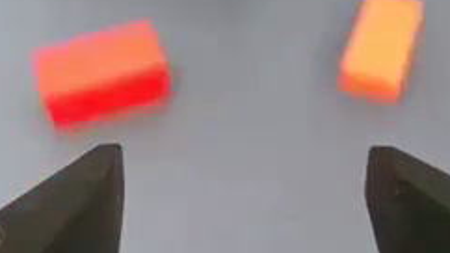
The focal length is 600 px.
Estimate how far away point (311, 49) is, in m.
0.332
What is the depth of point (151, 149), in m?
0.302
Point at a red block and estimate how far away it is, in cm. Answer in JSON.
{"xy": [103, 75], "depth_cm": 29.3}
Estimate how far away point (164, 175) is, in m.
0.294
